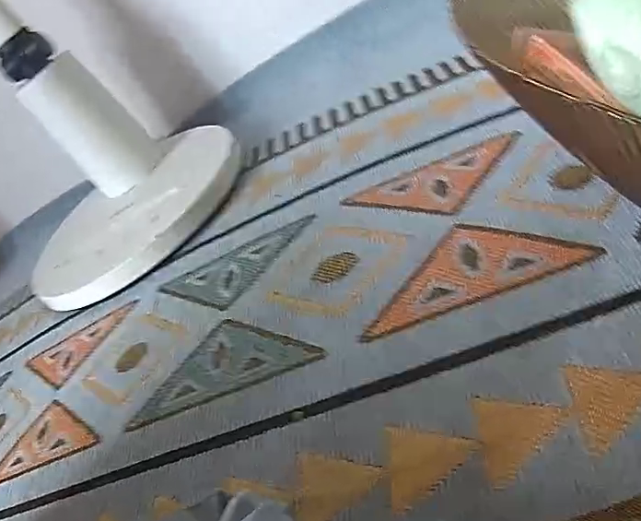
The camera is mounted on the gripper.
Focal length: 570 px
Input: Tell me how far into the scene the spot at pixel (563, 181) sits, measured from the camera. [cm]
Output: 20.2
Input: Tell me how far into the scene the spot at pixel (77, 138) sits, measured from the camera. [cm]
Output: 33.7
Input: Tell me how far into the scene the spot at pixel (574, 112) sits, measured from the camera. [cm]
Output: 10.9
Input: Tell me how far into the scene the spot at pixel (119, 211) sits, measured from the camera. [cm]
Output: 34.2
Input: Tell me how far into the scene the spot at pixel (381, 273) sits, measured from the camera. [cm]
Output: 20.8
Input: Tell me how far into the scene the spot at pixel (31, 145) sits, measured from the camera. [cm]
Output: 41.7
